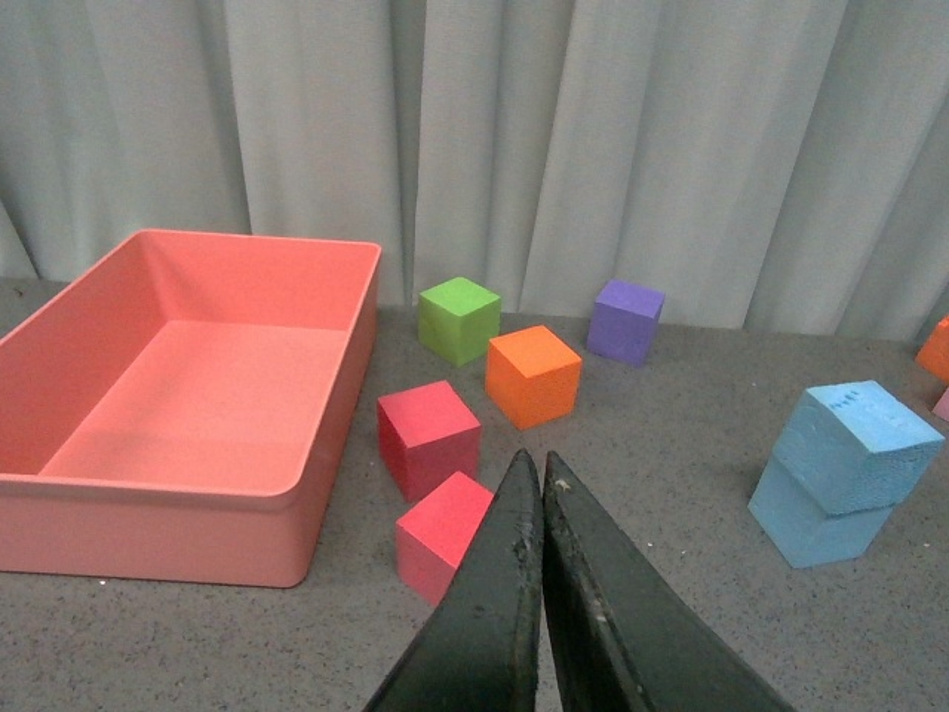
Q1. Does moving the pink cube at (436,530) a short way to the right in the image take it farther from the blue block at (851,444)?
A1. no

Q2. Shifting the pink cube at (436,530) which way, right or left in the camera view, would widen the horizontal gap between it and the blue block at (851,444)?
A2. left

